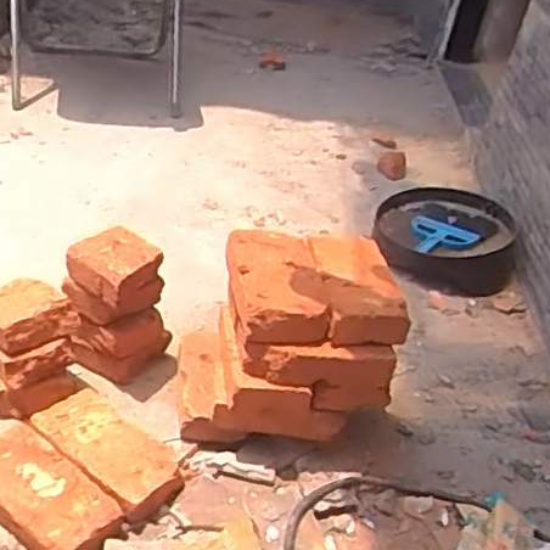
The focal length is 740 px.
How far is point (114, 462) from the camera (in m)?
0.956
